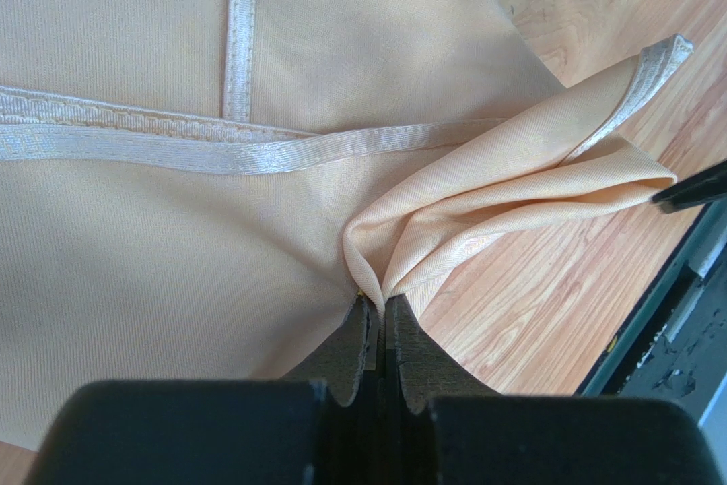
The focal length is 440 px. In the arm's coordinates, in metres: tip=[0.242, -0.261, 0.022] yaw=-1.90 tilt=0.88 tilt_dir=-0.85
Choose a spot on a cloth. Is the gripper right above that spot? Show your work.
Cloth: pixel (230, 160)
Going straight down, the gripper lands at: (360, 292)
Gap right in the image ≈ -0.046 m
Gap up in the image ≈ 0.046 m
Image right, in the arm's axes = (cos(yaw), sin(yaw)) = (cos(-1.90), sin(-1.90)) = (-0.323, -0.946)
Image up, in the arm's axes = (-sin(yaw), cos(yaw)) = (0.946, -0.323)
Move = gap right × image right + gap up × image up = -0.046 × (-0.323, -0.946) + 0.046 × (0.946, -0.323) = (0.058, 0.029) m
New position = tip + move = (0.242, -0.261) + (0.058, 0.029) = (0.300, -0.232) m
Length of the move = √(0.058² + 0.029²) = 0.065 m
Lined up (within 0.02 m)? 0.065 ≥ 0.02, so no
